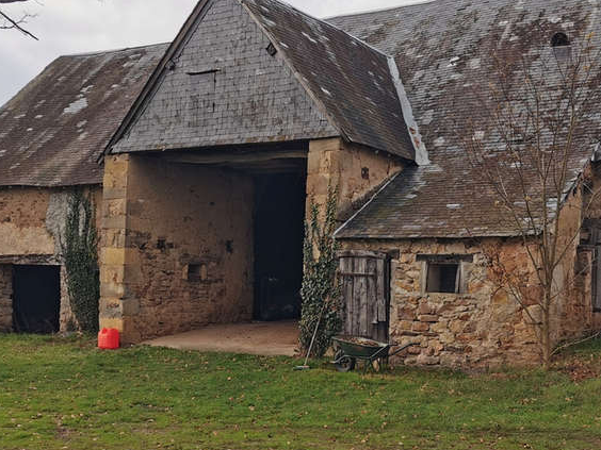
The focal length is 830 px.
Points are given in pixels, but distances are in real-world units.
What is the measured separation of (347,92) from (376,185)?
199cm

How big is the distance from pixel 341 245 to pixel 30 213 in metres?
8.97

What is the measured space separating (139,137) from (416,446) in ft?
33.4

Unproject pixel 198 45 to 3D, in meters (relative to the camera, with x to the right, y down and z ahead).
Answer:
(-2.00, -3.56, 16.87)

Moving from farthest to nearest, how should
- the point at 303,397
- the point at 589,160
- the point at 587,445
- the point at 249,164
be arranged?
the point at 249,164
the point at 589,160
the point at 303,397
the point at 587,445

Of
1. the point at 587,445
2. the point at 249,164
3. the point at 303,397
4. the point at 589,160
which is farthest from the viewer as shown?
the point at 249,164

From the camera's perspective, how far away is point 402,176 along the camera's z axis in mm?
16257

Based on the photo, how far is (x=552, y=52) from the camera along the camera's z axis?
58.1ft

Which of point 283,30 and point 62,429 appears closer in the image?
point 62,429

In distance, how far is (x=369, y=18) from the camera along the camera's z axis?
22.3m

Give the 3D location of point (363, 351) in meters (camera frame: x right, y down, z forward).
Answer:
(1.05, 2.10, 13.58)

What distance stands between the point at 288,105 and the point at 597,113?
5951 millimetres

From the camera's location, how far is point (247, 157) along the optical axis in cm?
1692

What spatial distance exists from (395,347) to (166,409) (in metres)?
4.27

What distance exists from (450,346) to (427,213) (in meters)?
2.41

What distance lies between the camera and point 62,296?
19402 millimetres

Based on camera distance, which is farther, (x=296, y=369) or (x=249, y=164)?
(x=249, y=164)

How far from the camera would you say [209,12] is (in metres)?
16.9

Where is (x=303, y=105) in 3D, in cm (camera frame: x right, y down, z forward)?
(6, -217, 1532)

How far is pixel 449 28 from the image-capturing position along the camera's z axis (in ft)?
66.3

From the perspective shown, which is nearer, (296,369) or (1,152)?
(296,369)

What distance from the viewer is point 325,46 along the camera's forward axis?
57.8ft

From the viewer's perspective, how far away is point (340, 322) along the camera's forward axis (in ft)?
48.0
